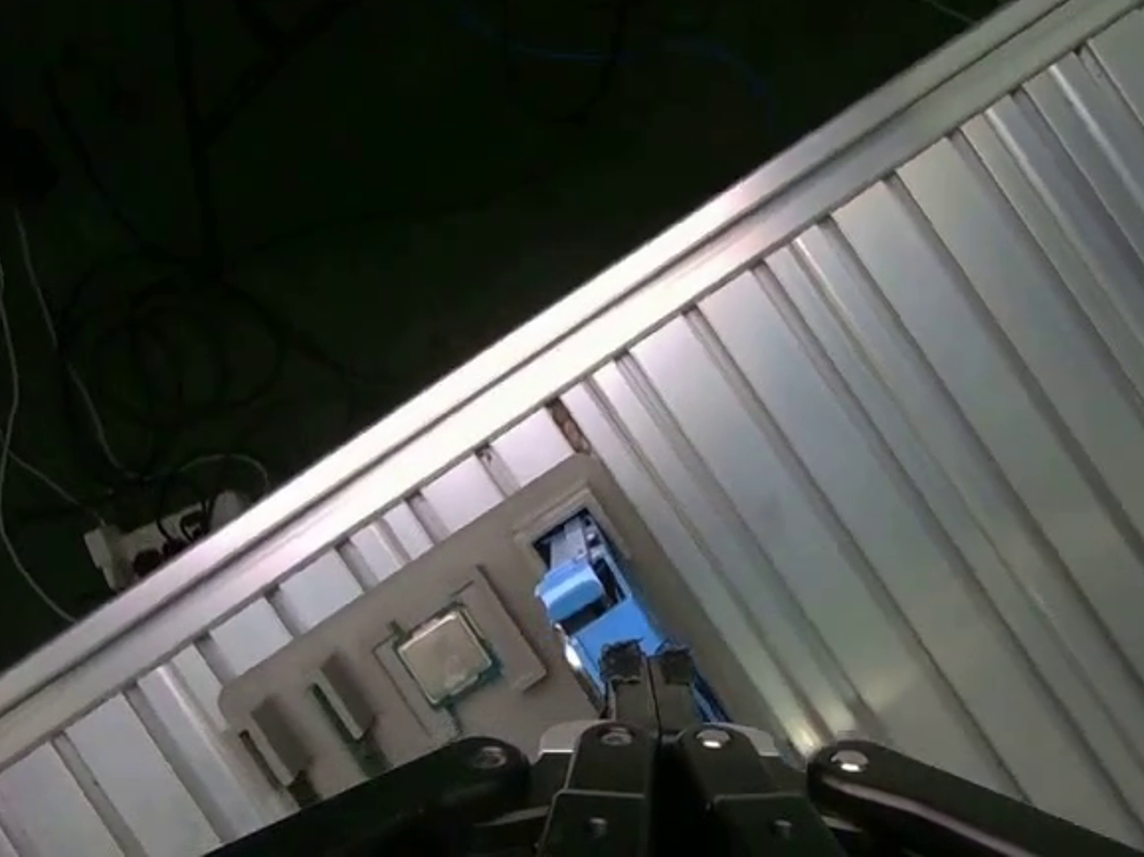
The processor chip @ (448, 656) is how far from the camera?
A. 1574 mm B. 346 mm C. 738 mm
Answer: B.
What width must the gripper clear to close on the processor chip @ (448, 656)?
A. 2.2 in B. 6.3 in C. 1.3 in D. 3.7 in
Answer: C.
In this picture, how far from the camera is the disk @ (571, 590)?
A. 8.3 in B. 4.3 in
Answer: A.
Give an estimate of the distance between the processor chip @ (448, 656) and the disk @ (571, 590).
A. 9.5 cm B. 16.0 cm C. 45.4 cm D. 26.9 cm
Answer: B.
